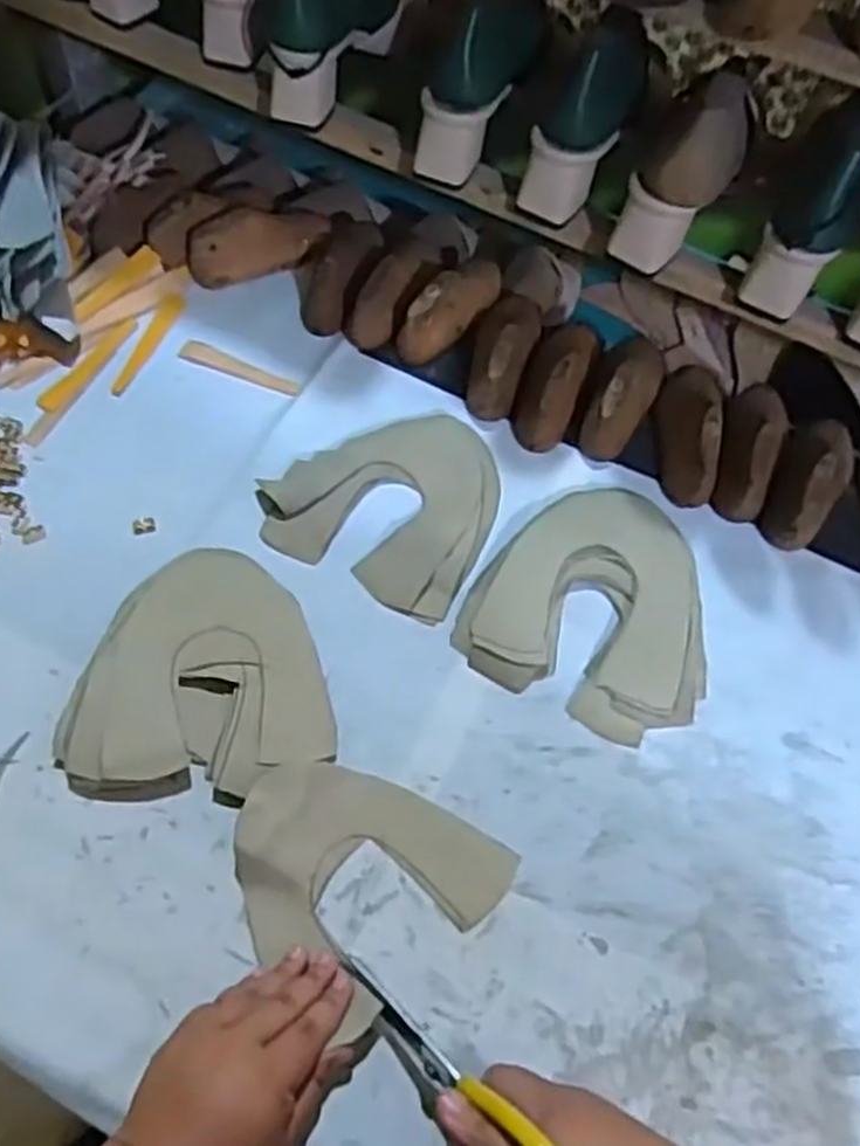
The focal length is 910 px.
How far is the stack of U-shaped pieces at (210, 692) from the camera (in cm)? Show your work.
Opposite edges: (55, 729), (336, 727)
Actual size ≈ 19.4 cm
Size in the image = √((336 − 55)² + (729 − 727)²) = 281 px
Distance from the camera = focal length × actual size ÷ size in the image = 910 × 19.4 ÷ 281 = 62.8 cm
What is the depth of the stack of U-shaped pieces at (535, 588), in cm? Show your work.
Opposite edges: (477, 578), (704, 693)
Actual size ≈ 18.9 cm
Size in the image = √((704 − 477)² + (693 − 578)²) = 254 px
Distance from the camera = focal length × actual size ÷ size in the image = 910 × 18.9 ÷ 254 = 67.7 cm
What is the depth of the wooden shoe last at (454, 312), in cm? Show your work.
Opposite edges: (492, 261), (400, 358)
Actual size ≈ 11.6 cm
Size in the image = √((492 − 400)² + (358 − 261)²) = 134 px
Distance from the camera = focal length × actual size ÷ size in the image = 910 × 11.6 ÷ 134 = 78.8 cm
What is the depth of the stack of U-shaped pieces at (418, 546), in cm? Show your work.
Opposite edges: (259, 480), (464, 582)
Actual size ≈ 17.9 cm
Size in the image = √((464 − 259)² + (582 − 480)²) = 229 px
Distance from the camera = focal length × actual size ÷ size in the image = 910 × 17.9 ÷ 229 = 71.1 cm
